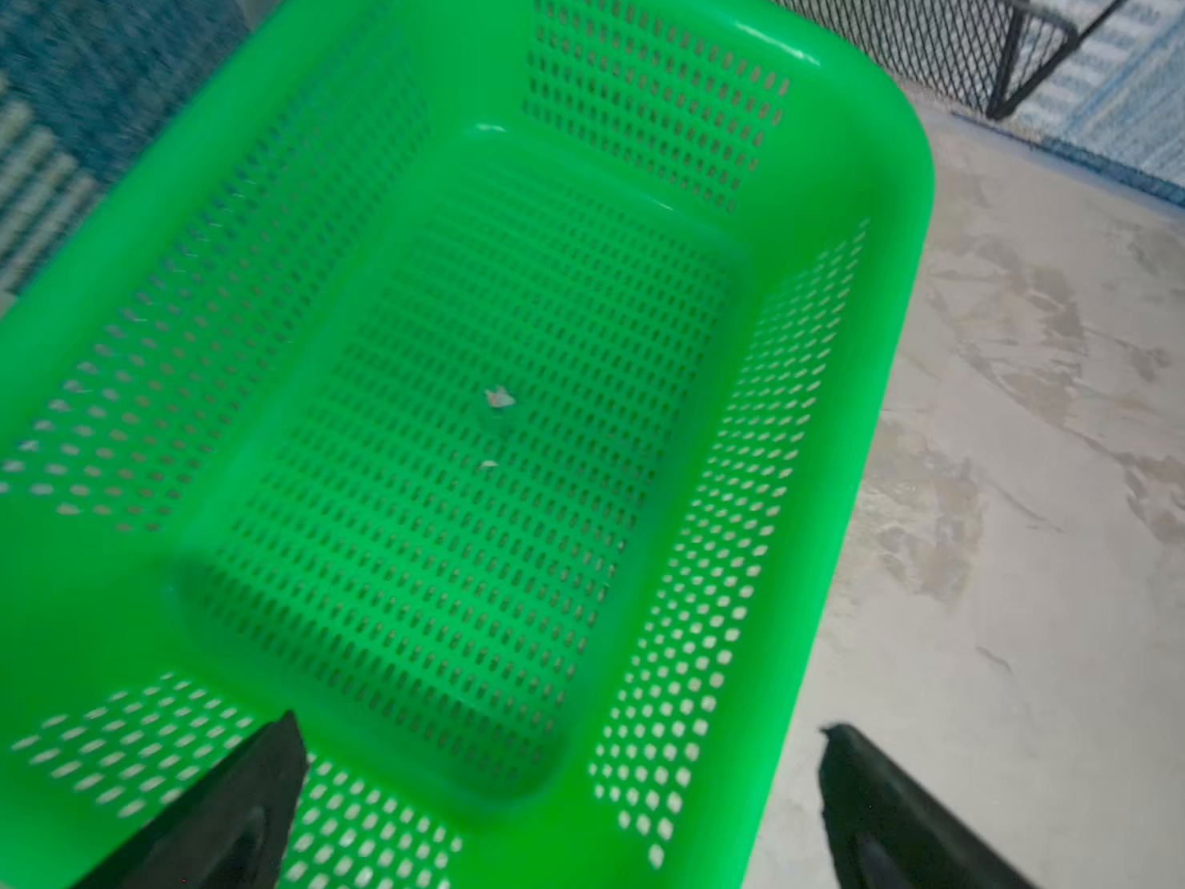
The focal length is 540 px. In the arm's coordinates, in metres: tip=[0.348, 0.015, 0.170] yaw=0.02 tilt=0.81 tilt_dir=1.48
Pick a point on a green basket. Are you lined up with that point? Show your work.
Green basket: pixel (399, 444)
Spot straight below the gripper: (518, 698)
Gap right in the image ≈ -0.058 m
Gap up in the image ≈ 0.105 m
Image right, in the arm's axes = (cos(yaw), sin(yaw)) = (cos(0.02), sin(0.02)) = (1.000, 0.020)
Image up, in the arm's axes = (-sin(yaw), cos(yaw)) = (-0.020, 1.000)
Move = gap right * image right + gap up * image up = -0.058 * (1.000, 0.020) + 0.105 * (-0.020, 1.000) = (-0.060, 0.104) m
Target = tip + move = (0.348, 0.015) + (-0.060, 0.104) = (0.288, 0.119) m
Distance to move = sqrt((-0.060)^2 + 0.104^2) = 0.120 m
Lined up (within 0.02 m)? 0.120 >= 0.02, so no
